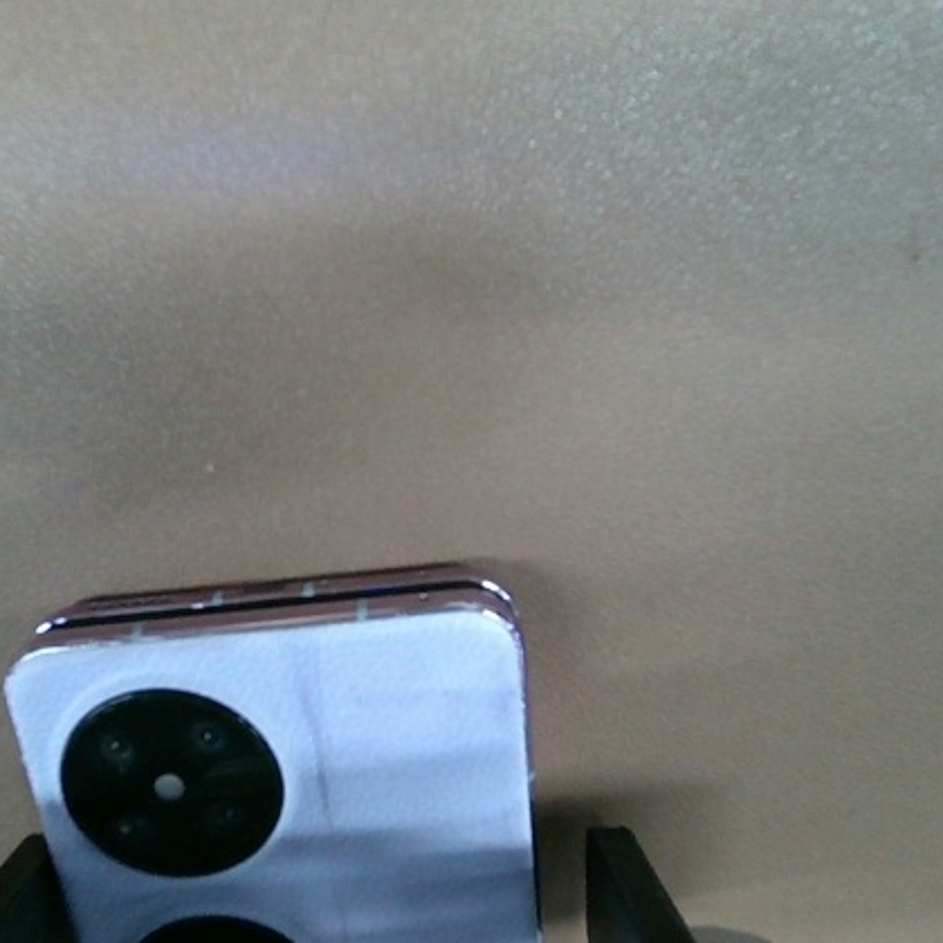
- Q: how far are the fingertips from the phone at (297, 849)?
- 0.038 meters
